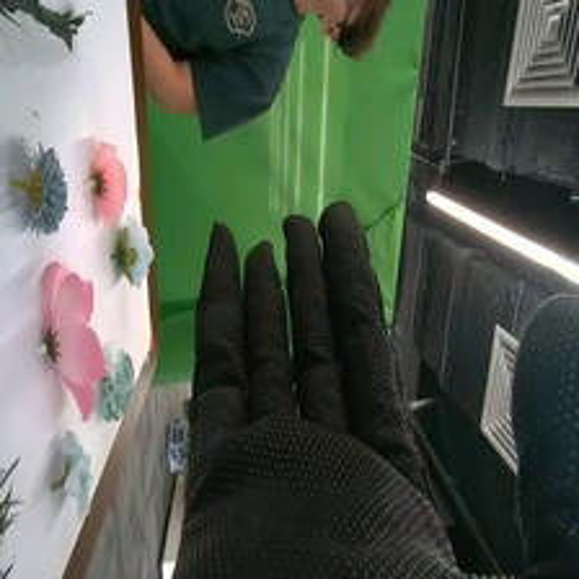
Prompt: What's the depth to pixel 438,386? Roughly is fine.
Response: 9 ft.

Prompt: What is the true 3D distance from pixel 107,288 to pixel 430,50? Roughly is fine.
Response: 10 ft.

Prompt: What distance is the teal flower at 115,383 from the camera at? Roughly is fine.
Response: 1 ft.

